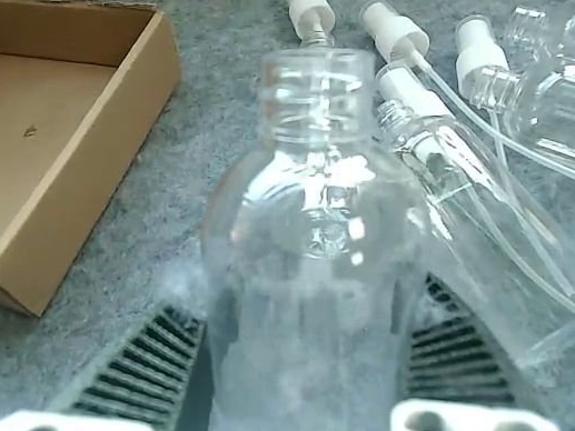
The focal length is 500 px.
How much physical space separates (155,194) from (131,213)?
14mm

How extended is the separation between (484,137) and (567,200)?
44 mm

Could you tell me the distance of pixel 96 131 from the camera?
20.9 cm

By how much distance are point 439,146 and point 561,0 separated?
0.157 m

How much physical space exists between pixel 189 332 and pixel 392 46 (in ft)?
0.643

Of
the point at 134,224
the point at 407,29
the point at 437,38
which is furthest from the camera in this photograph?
the point at 437,38

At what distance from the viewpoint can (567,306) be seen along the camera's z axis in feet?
0.620

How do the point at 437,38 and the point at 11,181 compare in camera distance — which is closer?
the point at 11,181

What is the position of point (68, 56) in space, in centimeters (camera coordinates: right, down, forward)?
(-13.0, -9.4, 29.0)

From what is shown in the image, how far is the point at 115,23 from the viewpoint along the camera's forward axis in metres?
0.260

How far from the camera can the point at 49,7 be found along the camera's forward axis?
10.41 inches

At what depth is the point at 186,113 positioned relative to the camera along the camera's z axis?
0.865 feet

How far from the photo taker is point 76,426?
0.076 metres

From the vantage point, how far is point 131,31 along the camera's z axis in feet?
0.854

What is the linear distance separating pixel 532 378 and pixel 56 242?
0.182 m

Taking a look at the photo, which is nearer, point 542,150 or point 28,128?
point 542,150

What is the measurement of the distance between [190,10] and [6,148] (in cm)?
14.1

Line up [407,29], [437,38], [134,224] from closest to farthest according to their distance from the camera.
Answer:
[134,224]
[407,29]
[437,38]

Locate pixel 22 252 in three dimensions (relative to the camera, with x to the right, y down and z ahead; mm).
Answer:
(-98, 14, 182)

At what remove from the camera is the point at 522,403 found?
0.082 metres

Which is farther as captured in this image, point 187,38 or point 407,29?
point 187,38

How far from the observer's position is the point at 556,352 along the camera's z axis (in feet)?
0.591

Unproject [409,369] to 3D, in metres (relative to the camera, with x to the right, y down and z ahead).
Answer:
(0.022, 0.028, 0.093)
